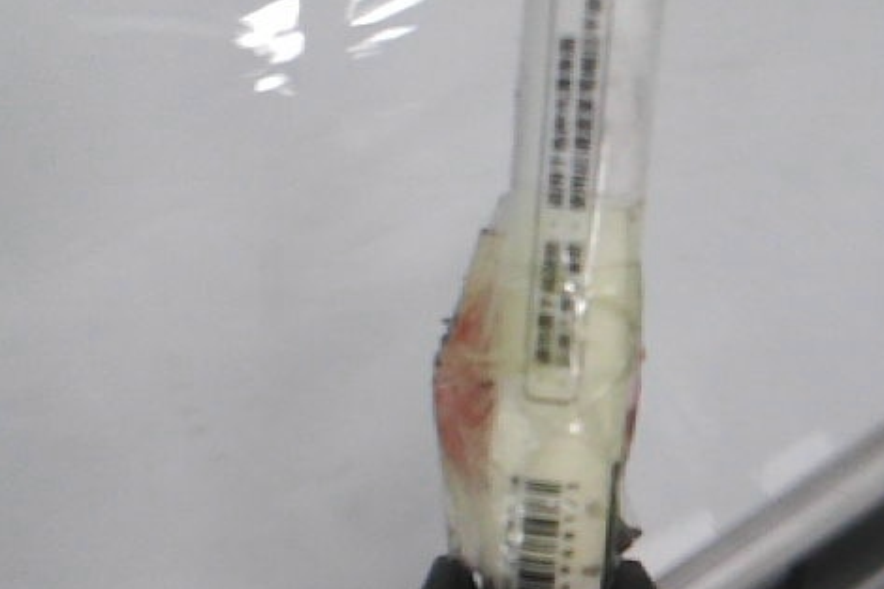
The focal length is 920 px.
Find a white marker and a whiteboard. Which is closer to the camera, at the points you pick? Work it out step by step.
White marker: pixel (568, 324), depth: about 9.7 cm
Whiteboard: pixel (164, 324), depth: about 19.8 cm
Comparison: 9.7 < 19.8
Answer: white marker
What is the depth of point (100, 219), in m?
0.19
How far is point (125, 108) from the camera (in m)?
0.18
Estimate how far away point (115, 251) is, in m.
0.19
